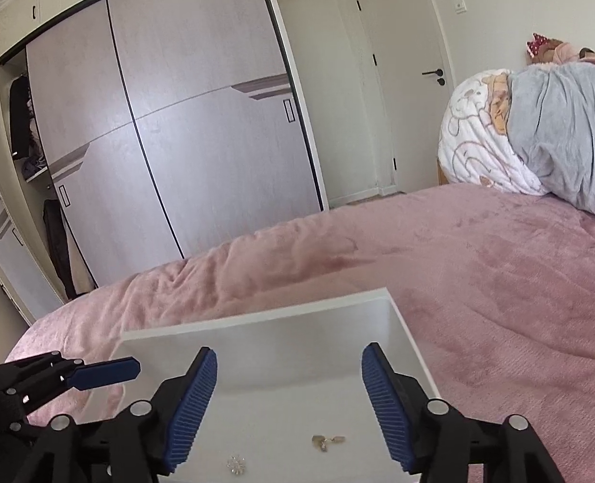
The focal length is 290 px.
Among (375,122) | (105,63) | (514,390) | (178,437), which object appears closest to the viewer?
(178,437)

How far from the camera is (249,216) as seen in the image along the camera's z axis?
1759 mm

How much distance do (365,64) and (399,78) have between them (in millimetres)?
391

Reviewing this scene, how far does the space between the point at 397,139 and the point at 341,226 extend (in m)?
2.076

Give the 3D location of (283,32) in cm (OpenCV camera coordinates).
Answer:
(-7.1, -126.8, 142.7)

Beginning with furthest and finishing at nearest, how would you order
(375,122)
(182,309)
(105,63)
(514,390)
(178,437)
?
(375,122)
(105,63)
(182,309)
(514,390)
(178,437)

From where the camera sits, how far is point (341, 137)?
234.8 centimetres

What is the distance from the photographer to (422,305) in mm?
370

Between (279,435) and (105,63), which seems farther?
(105,63)

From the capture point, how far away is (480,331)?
0.303m

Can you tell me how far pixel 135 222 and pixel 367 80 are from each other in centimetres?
211.9

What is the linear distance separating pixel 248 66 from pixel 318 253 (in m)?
1.436

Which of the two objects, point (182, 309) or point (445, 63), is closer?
point (182, 309)

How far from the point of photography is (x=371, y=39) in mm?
1989

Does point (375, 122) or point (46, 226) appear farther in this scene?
point (375, 122)

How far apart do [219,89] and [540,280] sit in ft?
5.471

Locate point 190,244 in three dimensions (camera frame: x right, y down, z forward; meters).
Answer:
(-0.656, 0.008, 1.711)

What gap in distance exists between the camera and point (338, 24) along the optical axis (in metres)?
1.964

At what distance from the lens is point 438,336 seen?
0.317 m

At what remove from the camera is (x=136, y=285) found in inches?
21.91

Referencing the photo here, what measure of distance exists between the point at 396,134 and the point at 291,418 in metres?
2.472

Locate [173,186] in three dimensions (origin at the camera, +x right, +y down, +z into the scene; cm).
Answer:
(-71.3, -33.4, 157.2)

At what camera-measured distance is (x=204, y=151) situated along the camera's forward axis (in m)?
1.559
